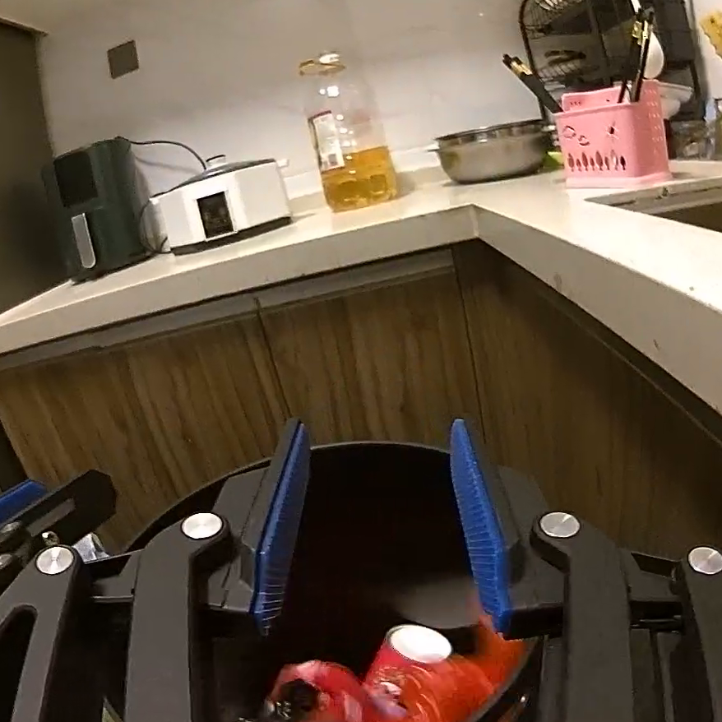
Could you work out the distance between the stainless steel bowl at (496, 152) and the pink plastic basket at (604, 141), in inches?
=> Approx. 16.1 inches
